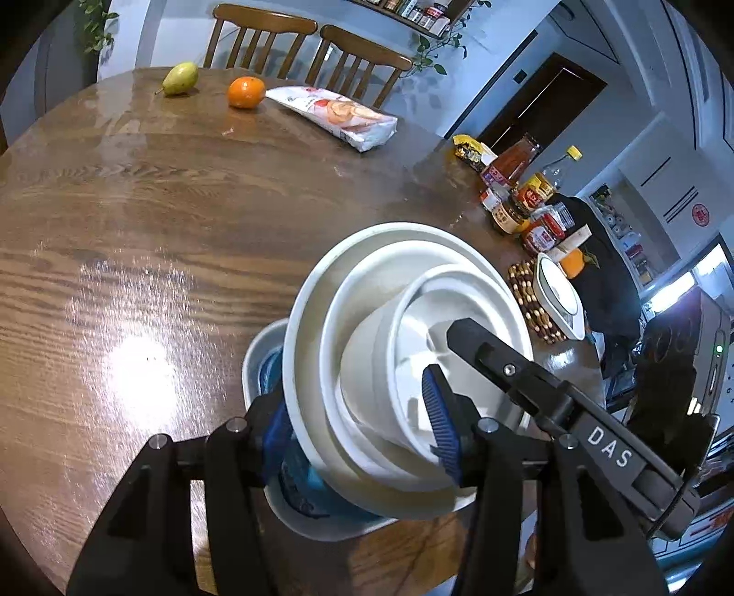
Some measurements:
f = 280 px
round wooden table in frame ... Yes.
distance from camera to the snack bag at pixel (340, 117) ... 354 mm.
